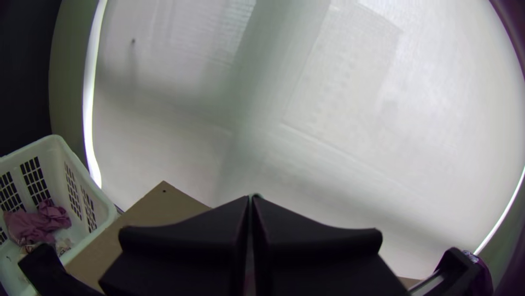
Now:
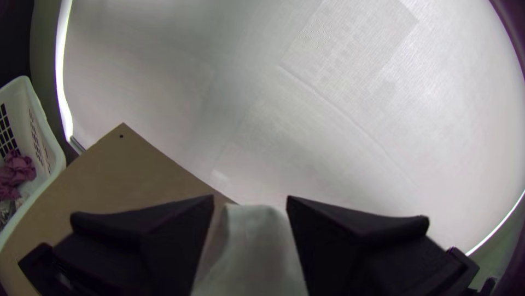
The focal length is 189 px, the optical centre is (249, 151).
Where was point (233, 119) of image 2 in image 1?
[253, 171]
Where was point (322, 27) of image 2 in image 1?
[307, 92]
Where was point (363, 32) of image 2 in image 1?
[337, 87]
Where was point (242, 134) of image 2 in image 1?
[261, 180]
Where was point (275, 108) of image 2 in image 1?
[283, 157]
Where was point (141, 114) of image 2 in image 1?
[177, 173]
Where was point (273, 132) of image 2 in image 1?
[285, 176]
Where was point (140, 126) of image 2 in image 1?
[176, 183]
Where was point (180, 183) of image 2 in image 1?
hidden
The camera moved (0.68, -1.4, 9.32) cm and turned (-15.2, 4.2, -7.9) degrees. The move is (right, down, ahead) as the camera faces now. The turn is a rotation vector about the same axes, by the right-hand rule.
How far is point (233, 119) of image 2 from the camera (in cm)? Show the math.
Same point in image 1: (253, 171)
Lens distortion: small
Without the rotation = (253, 171) rotated by (15.2, -4.2, 7.9) degrees = (240, 120)
Disparity in x = 240 - 233 = 7 px, too small to triangulate
Depth ~ 29.1 cm
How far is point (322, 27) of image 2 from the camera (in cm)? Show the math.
Same point in image 1: (307, 92)
Lens distortion: too large to triangulate
Depth ~ 18.1 cm
